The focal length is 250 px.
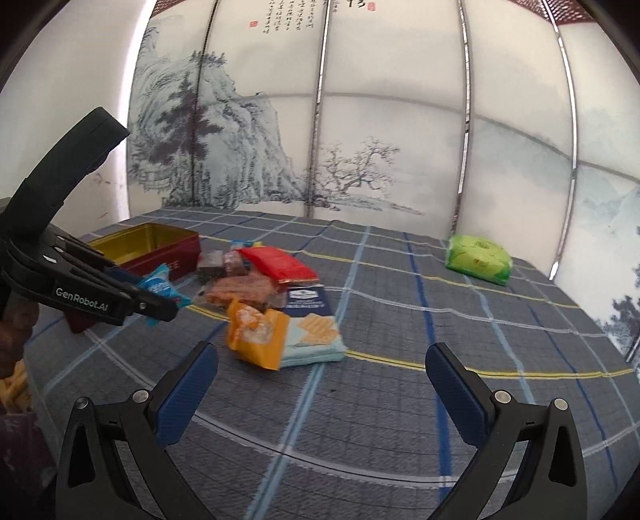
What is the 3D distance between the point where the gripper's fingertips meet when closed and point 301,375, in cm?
7.6

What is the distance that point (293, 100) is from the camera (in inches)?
27.33

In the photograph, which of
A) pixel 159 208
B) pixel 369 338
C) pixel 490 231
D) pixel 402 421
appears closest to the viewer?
pixel 402 421

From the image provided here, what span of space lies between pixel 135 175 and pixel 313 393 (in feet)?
4.233

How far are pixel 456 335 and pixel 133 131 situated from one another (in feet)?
4.676

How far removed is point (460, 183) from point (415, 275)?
48.7 centimetres

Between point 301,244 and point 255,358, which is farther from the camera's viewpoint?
point 301,244

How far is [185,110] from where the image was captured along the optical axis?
736mm

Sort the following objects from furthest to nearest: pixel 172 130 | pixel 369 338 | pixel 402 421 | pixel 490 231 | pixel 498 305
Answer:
1. pixel 172 130
2. pixel 490 231
3. pixel 498 305
4. pixel 369 338
5. pixel 402 421

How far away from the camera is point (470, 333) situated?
0.247 m

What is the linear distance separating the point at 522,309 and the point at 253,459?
42.2 centimetres

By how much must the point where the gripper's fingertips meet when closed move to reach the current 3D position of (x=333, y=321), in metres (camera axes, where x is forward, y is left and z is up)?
(0.104, -0.011, -0.012)

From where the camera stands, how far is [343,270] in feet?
1.256

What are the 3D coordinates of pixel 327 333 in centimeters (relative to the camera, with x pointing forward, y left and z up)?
(21.6, -0.6, -5.6)

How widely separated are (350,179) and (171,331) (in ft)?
2.322

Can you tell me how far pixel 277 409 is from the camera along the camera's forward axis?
153 millimetres

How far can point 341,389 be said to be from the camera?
0.176 metres

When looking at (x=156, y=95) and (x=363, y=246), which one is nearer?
(x=363, y=246)

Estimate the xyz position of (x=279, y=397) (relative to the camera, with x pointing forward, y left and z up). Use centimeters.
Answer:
(16.3, 3.0, -9.3)

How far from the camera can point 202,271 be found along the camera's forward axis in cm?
29.5

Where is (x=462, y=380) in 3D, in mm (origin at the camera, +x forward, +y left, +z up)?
(71, -50, -39)

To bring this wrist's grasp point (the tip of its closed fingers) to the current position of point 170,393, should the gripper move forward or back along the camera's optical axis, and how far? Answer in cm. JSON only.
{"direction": "back", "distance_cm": 6.8}

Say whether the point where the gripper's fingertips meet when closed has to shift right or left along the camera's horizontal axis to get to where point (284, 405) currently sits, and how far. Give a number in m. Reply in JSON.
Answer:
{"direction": "left", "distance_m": 0.027}

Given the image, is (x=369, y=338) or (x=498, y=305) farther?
(x=498, y=305)

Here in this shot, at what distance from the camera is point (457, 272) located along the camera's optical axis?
421mm

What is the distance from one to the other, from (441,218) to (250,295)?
0.690 meters

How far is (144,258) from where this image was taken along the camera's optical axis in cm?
24.7
